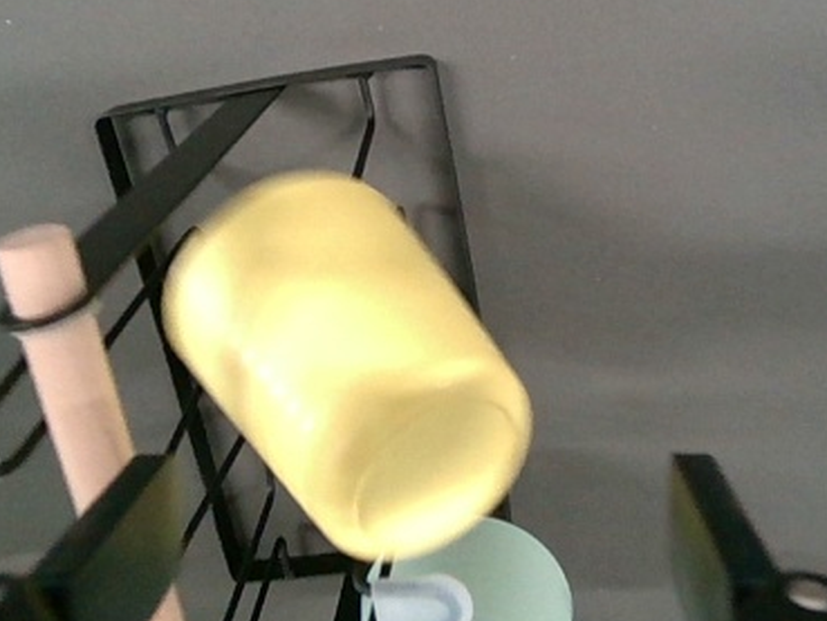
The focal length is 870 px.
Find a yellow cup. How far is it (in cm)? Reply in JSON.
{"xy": [314, 314], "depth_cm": 20.8}
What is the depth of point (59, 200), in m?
0.350
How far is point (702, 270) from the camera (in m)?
0.353
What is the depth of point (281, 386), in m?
0.203
